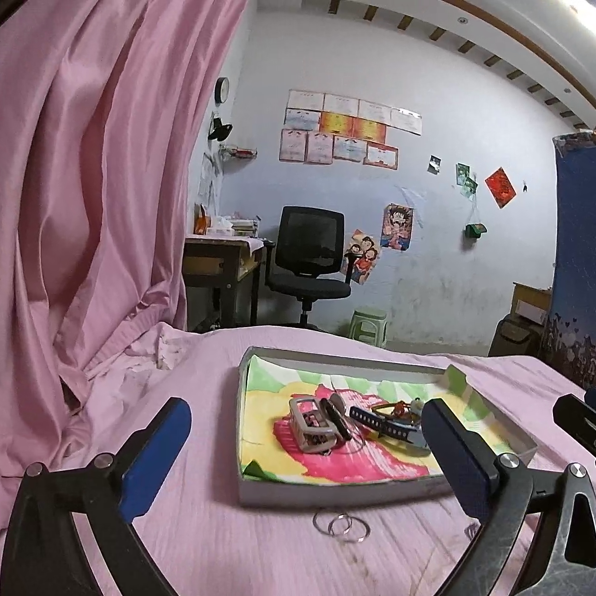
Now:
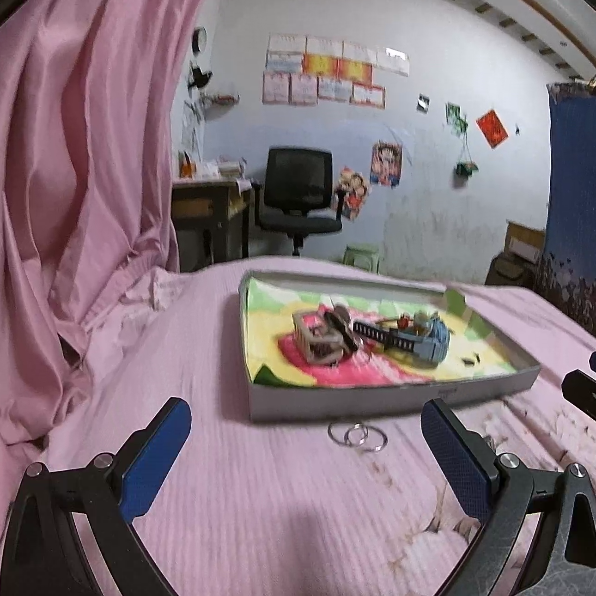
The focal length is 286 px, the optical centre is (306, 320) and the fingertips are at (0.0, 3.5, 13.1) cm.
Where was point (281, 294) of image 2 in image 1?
[281, 373]
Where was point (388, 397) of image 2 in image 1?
[374, 491]
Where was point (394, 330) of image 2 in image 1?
[390, 418]
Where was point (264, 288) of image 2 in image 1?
[264, 366]
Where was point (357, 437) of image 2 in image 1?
[340, 527]
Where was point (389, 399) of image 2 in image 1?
[376, 493]
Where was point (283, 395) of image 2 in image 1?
[271, 488]
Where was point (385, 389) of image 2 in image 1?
[371, 485]
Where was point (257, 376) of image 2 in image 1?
[247, 469]
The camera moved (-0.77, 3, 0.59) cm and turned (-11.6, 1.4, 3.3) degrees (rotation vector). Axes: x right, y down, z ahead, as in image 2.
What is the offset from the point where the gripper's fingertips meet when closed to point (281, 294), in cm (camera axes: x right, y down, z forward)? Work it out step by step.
In image 1: (281, 373)
Lens distortion: small
With the camera's turn undone = (281, 373) rotated by (11.6, -1.4, -3.3) degrees = (276, 316)
Parallax in y = 316 - 294 = 22 px
Pixels from centre = 316 - 320 = -4 px
Depth = (focal length * move down - pixels from centre * move ahead) / parallax = (286 * 3 - (-4) * 0.59) / 22 = (858 - (-2.36)) / 22 = 860.36 / 22 = 39.1 cm
Right of the camera = (x - centre x) * depth / focal length = (281 - 306) * 39.1 / 286 = -3.4 cm
Down from the camera = (y - centre y) * depth / focal length = (294 - 320) * 39.1 / 286 = -3.6 cm
From the fingertips = (right, down, depth) - fingertips = (-3.4, -3.6, 39.1) - (0.0, 3.5, 13.1) = (-3.4, -7.1, 26.0) cm
Is that point where the fingertips would close? no
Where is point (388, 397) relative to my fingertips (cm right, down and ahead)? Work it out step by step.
In image 1: (374, 491)
Lens distortion: too large to triangulate
Depth by eye ≈ 19.9 cm
Right of the camera ≈ 6.0 cm
Down from the camera ≈ 5.6 cm
From the fingertips = (right, down, depth) - fingertips = (6.0, 5.6, 19.9) - (0.0, 3.5, 13.1) = (6.0, 2.1, 6.8) cm
Is that point where the fingertips would close? no
